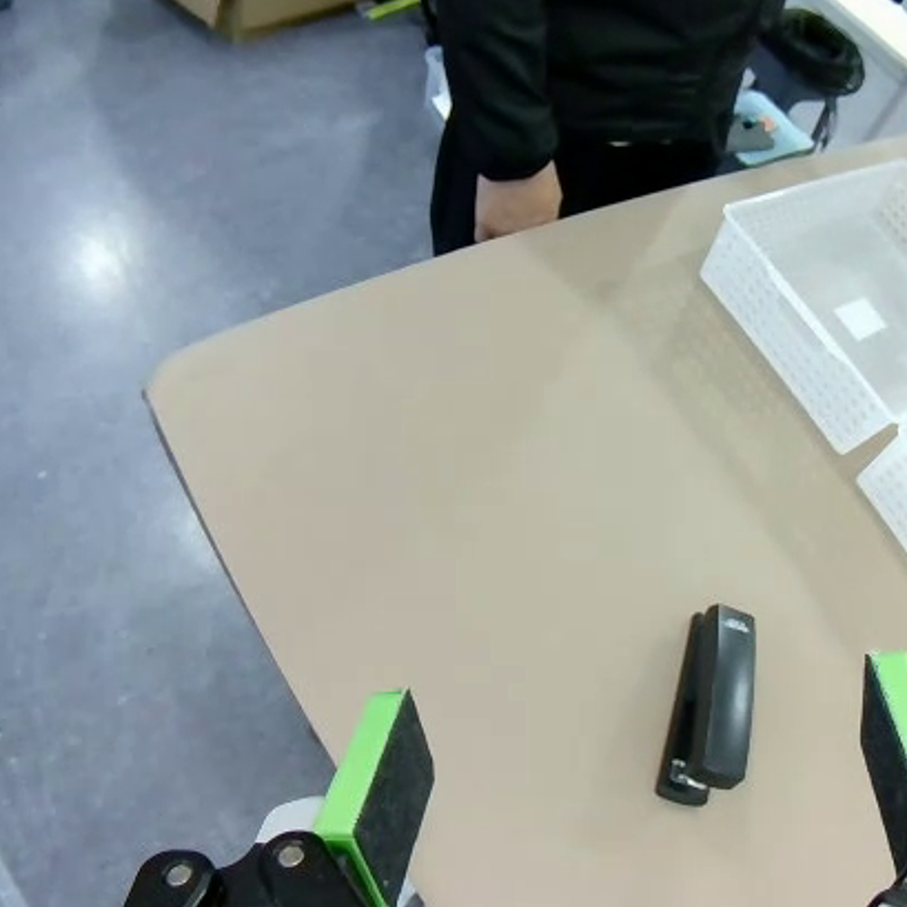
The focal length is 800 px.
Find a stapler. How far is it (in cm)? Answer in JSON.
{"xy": [710, 701], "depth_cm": 43.5}
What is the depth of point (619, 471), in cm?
54.4
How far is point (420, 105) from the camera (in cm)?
196.4
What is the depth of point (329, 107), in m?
1.878
